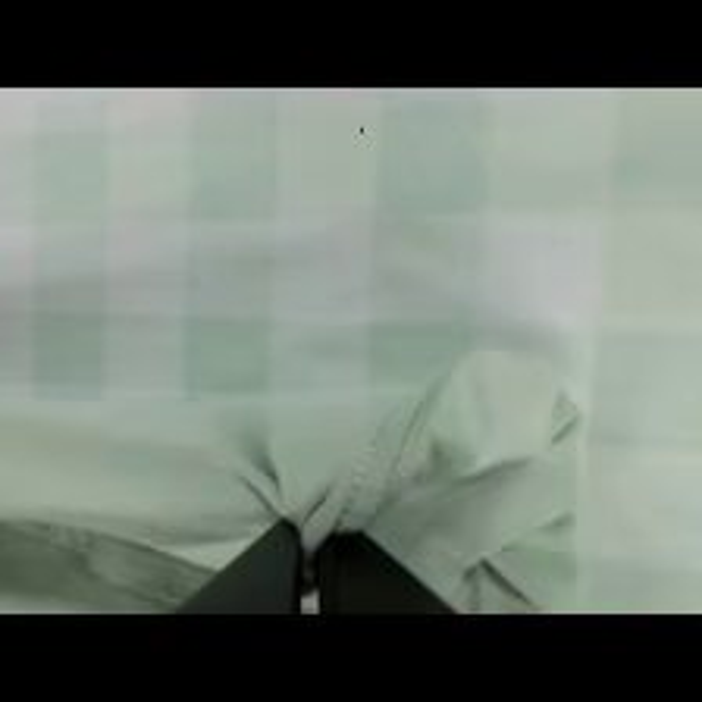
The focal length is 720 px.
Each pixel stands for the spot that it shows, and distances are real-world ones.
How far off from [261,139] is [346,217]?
4.7 centimetres

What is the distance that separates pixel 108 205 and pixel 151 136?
1.33 inches

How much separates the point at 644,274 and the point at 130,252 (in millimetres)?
194

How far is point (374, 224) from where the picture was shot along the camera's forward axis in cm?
26.9

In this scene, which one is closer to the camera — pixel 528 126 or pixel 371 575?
pixel 371 575

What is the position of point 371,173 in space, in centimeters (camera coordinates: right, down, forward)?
(2.5, -8.1, 26.8)

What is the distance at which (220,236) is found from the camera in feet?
0.94

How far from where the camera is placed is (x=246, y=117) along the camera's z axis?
282 millimetres

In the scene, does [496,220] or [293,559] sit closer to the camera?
[293,559]

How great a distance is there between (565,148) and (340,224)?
8.2 centimetres

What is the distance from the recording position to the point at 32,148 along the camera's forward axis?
12.34 inches

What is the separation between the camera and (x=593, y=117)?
239 mm

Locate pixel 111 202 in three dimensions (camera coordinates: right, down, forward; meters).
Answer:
(-0.081, -0.079, 0.301)

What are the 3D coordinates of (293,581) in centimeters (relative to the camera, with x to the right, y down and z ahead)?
(-0.2, 4.1, 15.5)

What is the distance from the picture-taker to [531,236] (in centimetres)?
25.2

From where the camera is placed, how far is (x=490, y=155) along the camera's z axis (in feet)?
0.83

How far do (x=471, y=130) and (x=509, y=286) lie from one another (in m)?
0.06

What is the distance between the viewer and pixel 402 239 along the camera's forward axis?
267mm

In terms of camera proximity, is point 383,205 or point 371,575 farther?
point 383,205

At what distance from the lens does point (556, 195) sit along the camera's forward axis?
0.807ft

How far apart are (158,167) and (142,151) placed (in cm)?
1.0
